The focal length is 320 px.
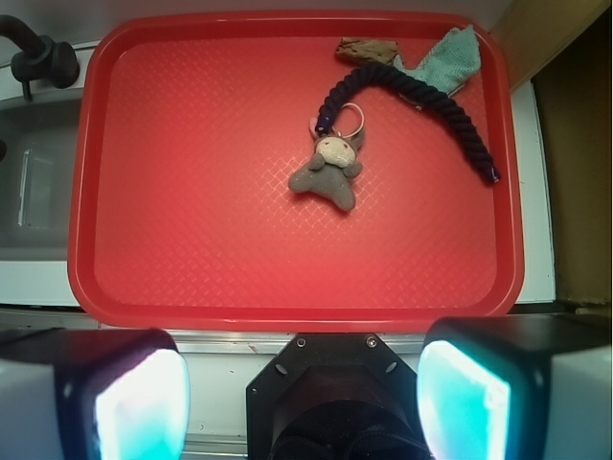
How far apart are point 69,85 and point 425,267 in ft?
1.318

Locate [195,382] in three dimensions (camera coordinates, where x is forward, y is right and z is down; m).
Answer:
(0.280, -0.086, 0.134)

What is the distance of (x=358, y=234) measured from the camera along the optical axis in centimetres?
28.8

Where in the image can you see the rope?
[421, 95]

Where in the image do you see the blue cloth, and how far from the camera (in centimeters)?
(449, 59), 28.7 centimeters

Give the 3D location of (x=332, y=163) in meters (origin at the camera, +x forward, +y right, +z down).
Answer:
(0.265, 0.035, -0.060)

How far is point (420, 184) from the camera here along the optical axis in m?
0.291

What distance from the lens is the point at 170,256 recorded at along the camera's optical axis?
0.291 m

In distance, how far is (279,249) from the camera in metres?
0.289

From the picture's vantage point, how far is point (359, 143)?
0.953ft

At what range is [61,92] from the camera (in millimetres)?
311

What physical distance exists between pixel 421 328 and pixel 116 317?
27.0 cm

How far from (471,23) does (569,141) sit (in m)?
0.149

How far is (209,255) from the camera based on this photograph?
0.951ft

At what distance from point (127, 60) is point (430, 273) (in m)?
0.365

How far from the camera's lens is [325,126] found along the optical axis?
283 millimetres

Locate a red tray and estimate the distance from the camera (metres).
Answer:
(192, 239), 0.292 metres
